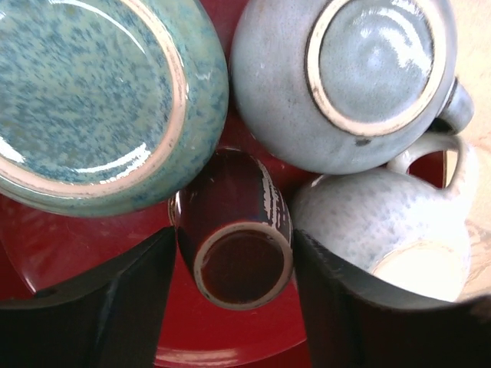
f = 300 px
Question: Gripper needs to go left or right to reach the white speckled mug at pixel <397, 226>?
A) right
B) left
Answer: A) right

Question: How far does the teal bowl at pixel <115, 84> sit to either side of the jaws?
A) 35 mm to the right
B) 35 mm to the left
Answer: B) 35 mm to the left

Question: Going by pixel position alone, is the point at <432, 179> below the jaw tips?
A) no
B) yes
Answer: A) no

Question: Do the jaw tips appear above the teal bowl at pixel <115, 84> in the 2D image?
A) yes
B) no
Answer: B) no

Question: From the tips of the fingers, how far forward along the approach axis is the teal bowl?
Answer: 6 mm

